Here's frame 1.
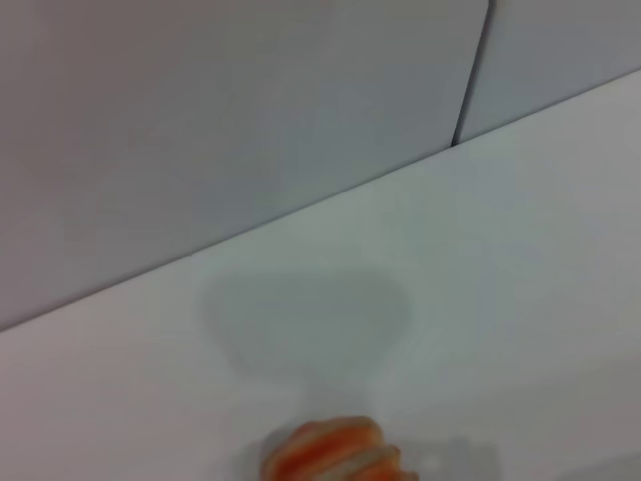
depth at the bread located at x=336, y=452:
24.7 centimeters
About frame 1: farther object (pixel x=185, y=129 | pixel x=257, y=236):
pixel x=257, y=236
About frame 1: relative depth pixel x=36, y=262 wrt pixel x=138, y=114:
5.2 centimeters
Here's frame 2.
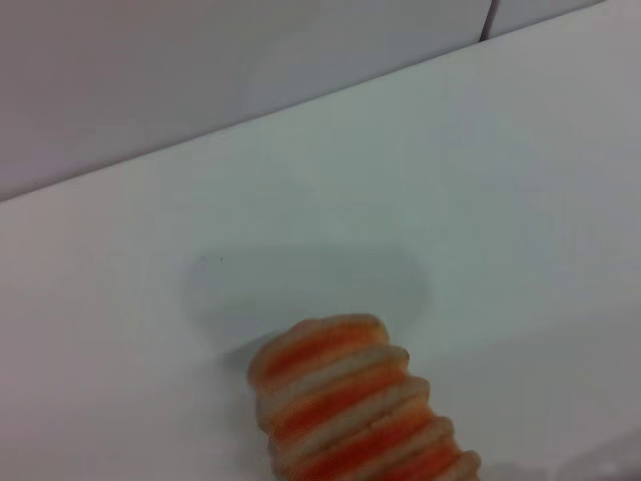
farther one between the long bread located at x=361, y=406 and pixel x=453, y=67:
pixel x=453, y=67
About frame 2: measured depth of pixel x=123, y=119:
26.9 centimeters
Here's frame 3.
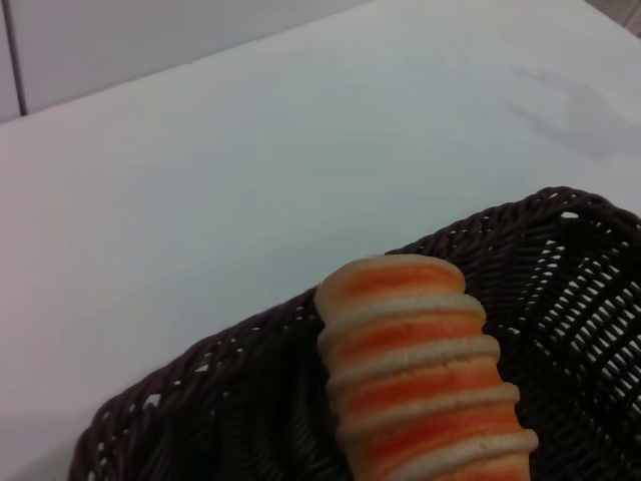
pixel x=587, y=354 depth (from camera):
34.1 centimeters
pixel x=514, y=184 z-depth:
46.6 centimeters
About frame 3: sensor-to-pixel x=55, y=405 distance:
29.1 centimeters
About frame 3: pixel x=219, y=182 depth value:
39.9 centimeters
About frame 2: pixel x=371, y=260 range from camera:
27.0 centimeters
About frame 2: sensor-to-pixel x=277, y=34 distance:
26.0 centimeters
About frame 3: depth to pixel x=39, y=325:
31.3 centimeters
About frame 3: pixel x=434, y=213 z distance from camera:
42.7 centimeters
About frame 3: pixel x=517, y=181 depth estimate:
46.8 centimeters
